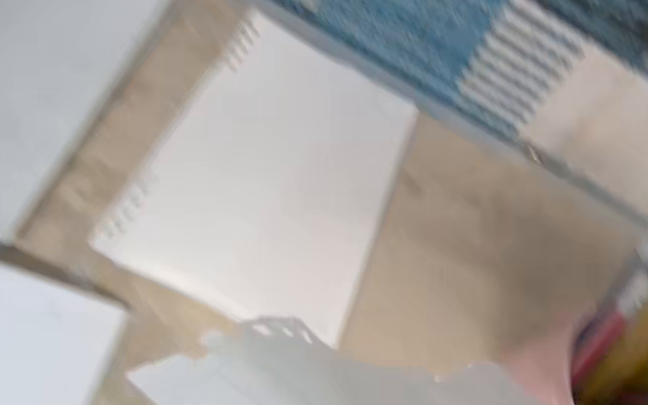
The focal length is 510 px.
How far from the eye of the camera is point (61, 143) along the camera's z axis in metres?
0.378

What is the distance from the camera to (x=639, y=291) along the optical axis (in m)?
0.262

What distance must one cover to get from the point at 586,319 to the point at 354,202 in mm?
188

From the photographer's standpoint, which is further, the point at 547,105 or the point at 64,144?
the point at 547,105

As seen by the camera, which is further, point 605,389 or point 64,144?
point 64,144

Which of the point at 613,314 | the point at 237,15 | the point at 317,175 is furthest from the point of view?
the point at 237,15

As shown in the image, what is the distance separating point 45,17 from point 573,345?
40.8 centimetres

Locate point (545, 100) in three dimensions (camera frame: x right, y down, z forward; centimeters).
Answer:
(20.6, -8.8, 46.0)

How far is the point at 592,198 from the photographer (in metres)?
0.454

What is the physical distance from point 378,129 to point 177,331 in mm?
209

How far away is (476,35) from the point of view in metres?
0.451

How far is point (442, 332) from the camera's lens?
0.372 m

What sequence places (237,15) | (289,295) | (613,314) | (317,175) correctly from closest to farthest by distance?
1. (613,314)
2. (289,295)
3. (317,175)
4. (237,15)

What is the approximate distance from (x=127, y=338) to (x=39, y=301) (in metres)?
0.053

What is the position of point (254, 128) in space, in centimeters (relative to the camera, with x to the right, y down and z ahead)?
(-4.7, -4.8, 40.3)

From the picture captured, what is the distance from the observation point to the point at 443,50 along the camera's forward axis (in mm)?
476

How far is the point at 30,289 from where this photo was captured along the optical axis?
0.341m

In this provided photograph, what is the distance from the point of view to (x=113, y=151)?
15.29 inches

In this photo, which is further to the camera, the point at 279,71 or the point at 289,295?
the point at 279,71

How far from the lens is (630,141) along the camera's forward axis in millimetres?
449

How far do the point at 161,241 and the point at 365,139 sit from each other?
16.8 cm

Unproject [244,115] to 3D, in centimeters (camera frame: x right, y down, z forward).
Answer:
(-5.3, -5.7, 40.6)

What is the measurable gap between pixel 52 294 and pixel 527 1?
1.280ft
